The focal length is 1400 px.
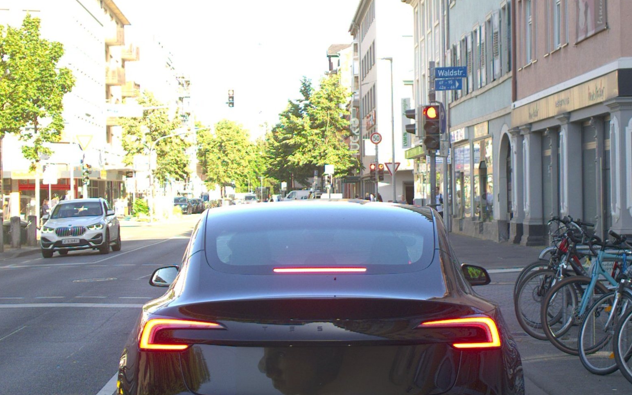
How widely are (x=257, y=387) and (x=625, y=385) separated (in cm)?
568

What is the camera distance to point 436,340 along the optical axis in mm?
5802

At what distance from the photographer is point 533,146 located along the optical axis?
3896cm

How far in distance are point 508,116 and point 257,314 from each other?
38.0 meters

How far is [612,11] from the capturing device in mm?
28762

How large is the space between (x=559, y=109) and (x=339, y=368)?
2956 centimetres

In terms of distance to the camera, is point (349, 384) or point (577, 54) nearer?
point (349, 384)

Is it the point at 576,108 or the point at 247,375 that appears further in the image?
the point at 576,108

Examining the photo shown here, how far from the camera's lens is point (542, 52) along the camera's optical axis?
3807 cm

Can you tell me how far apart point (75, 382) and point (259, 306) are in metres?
5.83

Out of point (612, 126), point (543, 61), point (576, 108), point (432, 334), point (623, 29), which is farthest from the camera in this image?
point (543, 61)

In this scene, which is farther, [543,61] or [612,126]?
[543,61]

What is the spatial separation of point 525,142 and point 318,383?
3402 cm

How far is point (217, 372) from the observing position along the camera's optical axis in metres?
5.74

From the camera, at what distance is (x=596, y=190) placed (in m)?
32.3

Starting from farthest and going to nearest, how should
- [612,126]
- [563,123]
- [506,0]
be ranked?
[506,0]
[563,123]
[612,126]

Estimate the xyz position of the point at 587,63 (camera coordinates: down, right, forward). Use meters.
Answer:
(-3.00, 6.12, 31.63)

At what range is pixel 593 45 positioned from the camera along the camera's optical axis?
3101 cm

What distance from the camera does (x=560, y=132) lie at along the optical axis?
115 feet

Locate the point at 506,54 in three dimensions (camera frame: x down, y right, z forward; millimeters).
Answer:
(-4370, 5858, 43250)

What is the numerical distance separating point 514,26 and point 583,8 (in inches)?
393

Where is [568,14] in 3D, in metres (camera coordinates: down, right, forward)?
(-4.42, 6.15, 34.21)

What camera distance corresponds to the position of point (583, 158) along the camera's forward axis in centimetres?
3229
